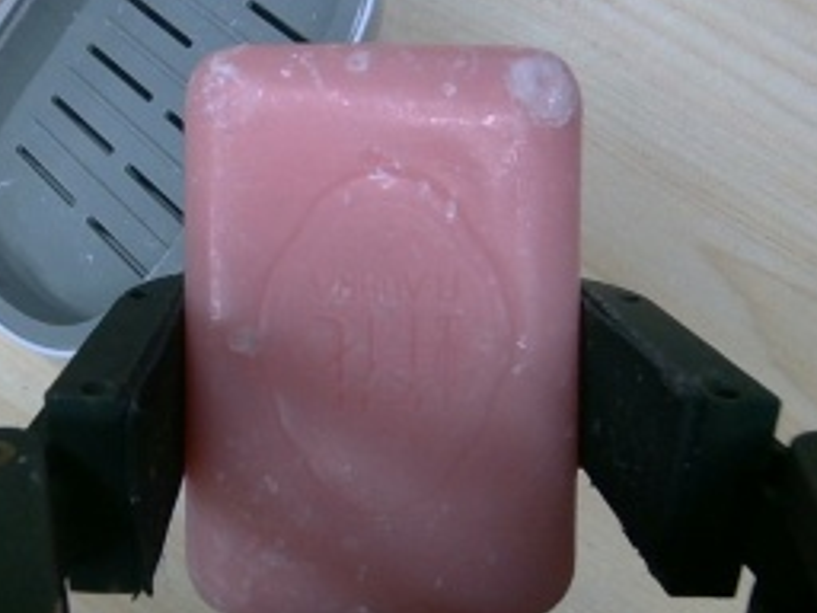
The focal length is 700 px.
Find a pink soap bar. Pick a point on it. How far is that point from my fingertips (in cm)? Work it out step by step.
Where the fingertips would meet: at (372, 324), depth ≈ 11.2 cm
Pink soap bar: at (381, 158), depth ≈ 8.2 cm
Ahead = object depth − fingertip depth = 8.2 − 11.2 = -3.0 cm
Right of the fingertips ≈ -0.1 cm
Down from the fingertips ≈ -2.1 cm
Straight-line distance = √(ahead² + right² + down²) = √((-3.0)² + (-0.1)² + (-2.1)²) = 3.7 cm
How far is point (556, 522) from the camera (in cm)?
8.6
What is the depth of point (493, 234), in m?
0.082
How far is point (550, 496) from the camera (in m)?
0.086
